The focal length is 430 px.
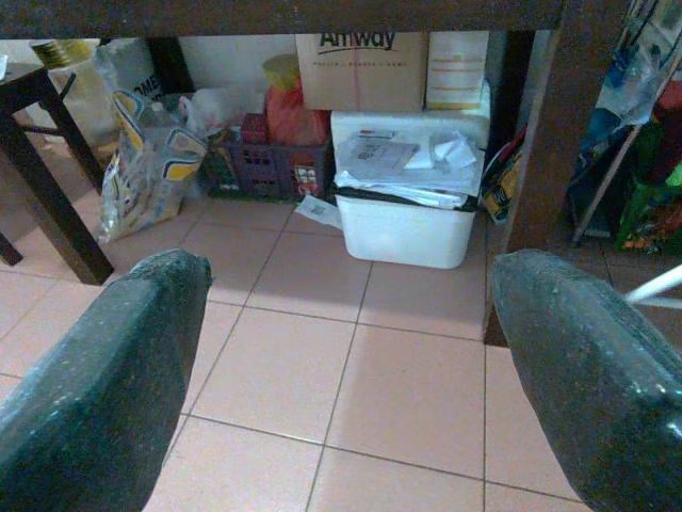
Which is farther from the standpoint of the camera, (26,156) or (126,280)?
(26,156)

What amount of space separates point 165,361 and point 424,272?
0.987 meters

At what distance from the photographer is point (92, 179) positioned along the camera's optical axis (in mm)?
1365

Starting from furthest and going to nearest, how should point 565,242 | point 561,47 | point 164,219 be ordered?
point 164,219
point 565,242
point 561,47

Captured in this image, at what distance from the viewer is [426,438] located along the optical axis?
76.9 centimetres

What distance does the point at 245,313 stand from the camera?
100.3cm

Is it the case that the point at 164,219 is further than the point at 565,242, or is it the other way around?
the point at 164,219

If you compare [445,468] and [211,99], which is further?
[211,99]

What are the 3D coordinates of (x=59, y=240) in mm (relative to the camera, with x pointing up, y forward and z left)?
(26, 1007, 660)

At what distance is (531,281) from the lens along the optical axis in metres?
0.083

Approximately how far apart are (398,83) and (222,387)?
770 millimetres

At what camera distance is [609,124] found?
74.7 cm

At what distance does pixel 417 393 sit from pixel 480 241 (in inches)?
17.48

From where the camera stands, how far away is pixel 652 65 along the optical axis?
712 millimetres

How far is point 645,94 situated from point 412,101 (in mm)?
463

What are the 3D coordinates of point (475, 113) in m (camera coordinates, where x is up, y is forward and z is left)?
(0.321, 1.001, -0.315)

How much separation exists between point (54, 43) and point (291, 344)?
110.3 centimetres

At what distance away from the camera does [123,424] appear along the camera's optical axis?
0.201ft

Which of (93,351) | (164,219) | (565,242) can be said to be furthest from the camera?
(164,219)

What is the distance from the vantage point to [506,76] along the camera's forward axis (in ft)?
3.535

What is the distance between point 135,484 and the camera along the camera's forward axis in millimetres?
66

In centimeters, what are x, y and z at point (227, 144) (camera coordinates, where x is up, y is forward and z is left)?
(30.4, 122.7, 32.2)

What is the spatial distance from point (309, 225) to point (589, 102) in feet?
2.620
